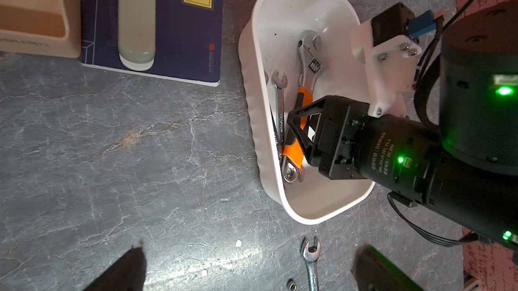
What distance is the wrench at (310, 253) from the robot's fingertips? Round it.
27 centimeters
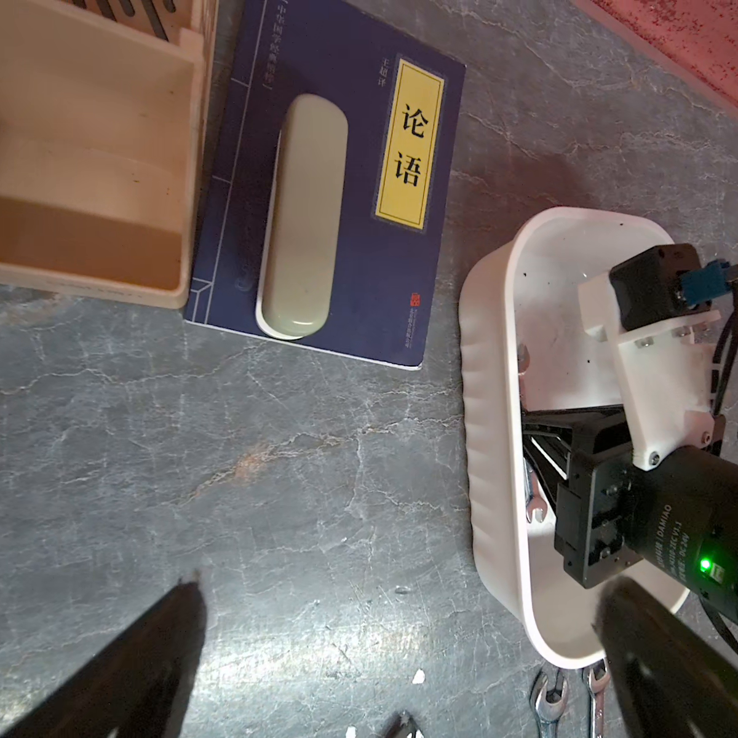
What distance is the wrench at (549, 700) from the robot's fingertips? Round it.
30 centimeters
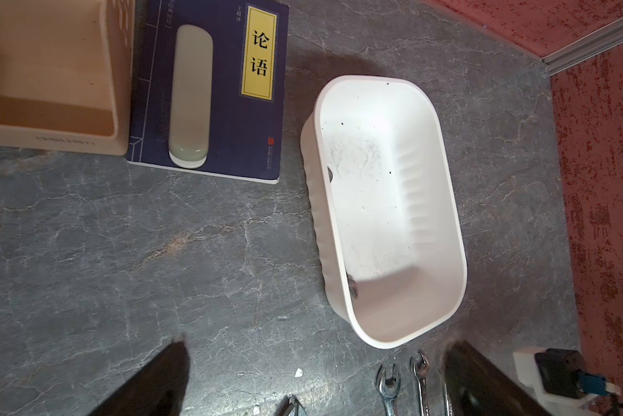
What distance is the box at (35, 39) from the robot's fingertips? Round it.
26 centimeters
